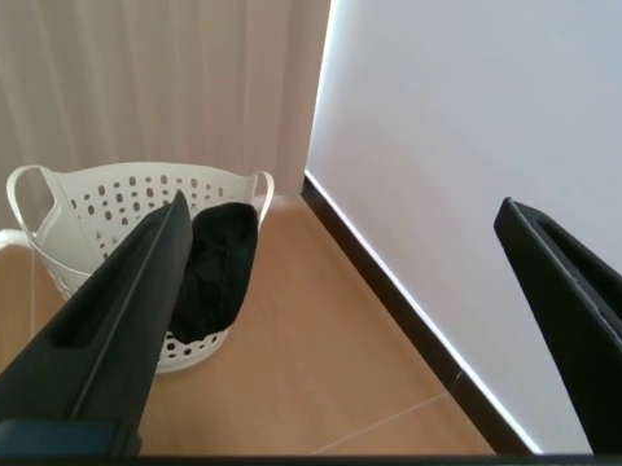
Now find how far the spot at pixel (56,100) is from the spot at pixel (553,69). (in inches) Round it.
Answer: 40 inches
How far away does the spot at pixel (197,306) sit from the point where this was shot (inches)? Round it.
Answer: 26 inches
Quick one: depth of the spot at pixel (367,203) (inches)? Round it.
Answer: 45 inches
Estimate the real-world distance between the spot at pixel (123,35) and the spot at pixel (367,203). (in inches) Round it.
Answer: 28 inches
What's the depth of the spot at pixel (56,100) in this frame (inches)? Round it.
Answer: 38 inches
